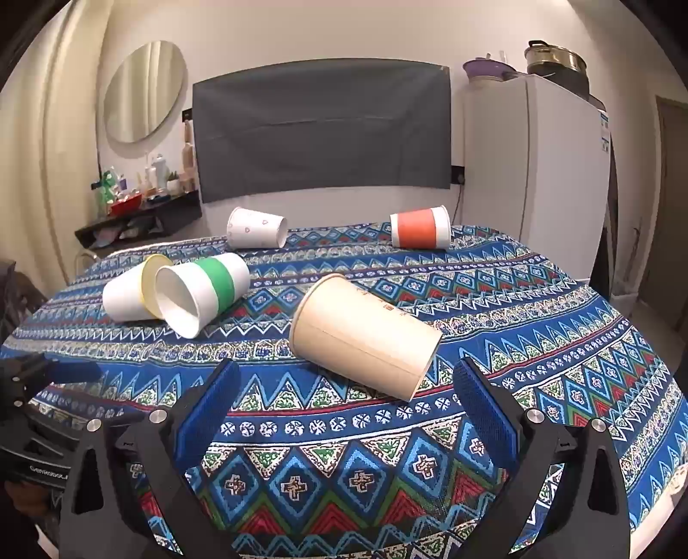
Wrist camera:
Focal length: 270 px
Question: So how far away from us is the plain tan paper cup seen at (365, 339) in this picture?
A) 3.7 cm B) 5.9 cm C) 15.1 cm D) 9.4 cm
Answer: C)

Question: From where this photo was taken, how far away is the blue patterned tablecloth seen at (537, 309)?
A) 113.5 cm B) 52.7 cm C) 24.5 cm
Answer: C)

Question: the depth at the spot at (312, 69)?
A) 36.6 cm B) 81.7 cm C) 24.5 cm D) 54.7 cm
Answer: B)

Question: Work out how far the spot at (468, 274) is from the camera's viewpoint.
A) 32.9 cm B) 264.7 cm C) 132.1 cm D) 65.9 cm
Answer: A)

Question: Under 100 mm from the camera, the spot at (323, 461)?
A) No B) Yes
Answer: A)

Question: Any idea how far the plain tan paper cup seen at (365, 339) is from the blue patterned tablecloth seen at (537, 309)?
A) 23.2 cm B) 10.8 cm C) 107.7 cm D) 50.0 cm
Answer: A)

